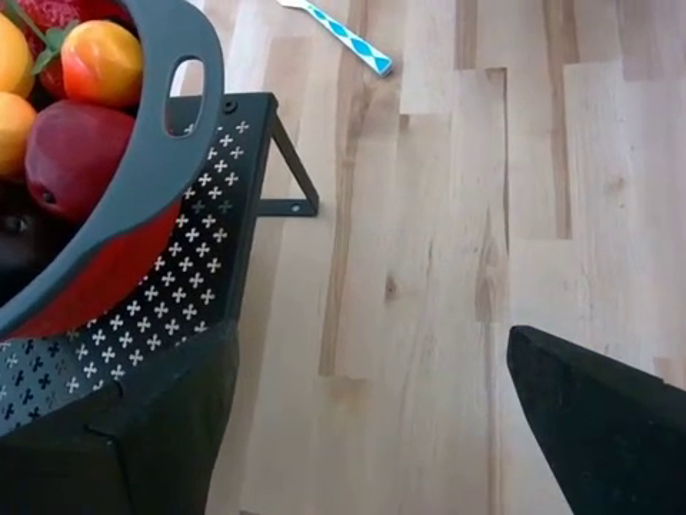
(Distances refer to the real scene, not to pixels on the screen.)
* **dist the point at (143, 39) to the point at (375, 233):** 22.5 cm
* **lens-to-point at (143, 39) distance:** 17.2 cm
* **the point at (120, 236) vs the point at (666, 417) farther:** the point at (120, 236)
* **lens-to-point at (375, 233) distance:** 36.3 cm
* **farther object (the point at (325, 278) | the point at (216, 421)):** the point at (325, 278)
